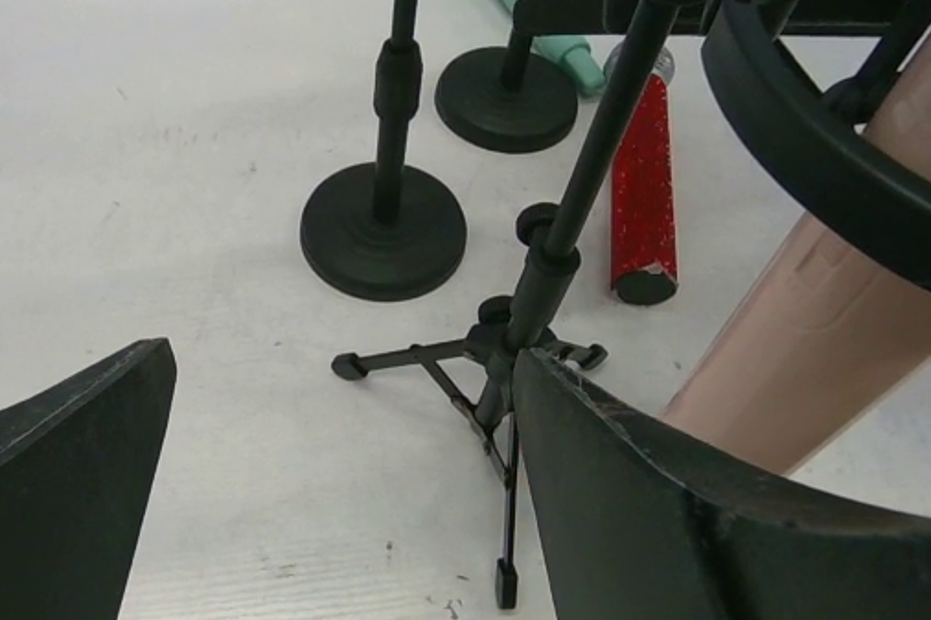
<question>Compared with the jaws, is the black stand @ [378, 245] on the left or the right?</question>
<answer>right</answer>
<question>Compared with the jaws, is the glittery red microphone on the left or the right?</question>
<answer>right</answer>
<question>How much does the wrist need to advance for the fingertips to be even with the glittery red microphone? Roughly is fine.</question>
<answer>0.20 m</answer>
